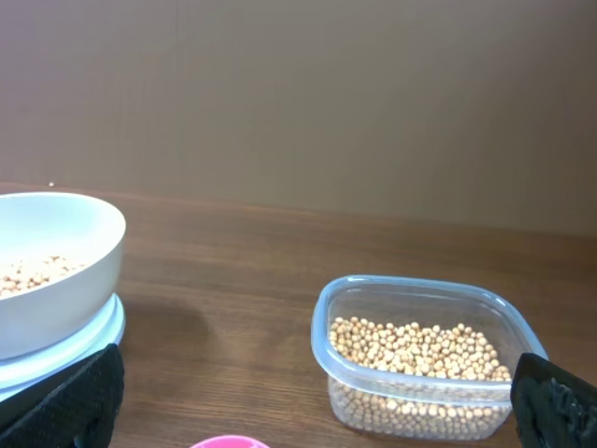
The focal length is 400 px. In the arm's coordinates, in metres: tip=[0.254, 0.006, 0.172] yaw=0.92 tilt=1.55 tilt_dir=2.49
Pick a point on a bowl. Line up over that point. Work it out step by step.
Bowl: pixel (20, 225)
Going straight down, the gripper lands: below the picture
Gap right in the picture ≈ -0.260 m
Gap up in the picture ≈ 0.247 m
Picture right, in the arm's axes = (cos(yaw), sin(yaw)) = (cos(0.92), sin(0.92)) = (0.606, 0.796)
Picture up, in the arm's axes = (-sin(yaw), cos(yaw)) = (-0.796, 0.606)
Move = gap right × picture right + gap up × picture up = -0.260 × (0.606, 0.796) + 0.247 × (-0.796, 0.606) = (-0.354, -0.057) m
New position = tip + move = (0.254, 0.006) + (-0.354, -0.057) = (-0.100, -0.051) m
Length of the move = √((-0.354)² + (-0.057)²) = 0.359 m
Lined up already (within 0.02 m)? 0.359 ≥ 0.02, so no
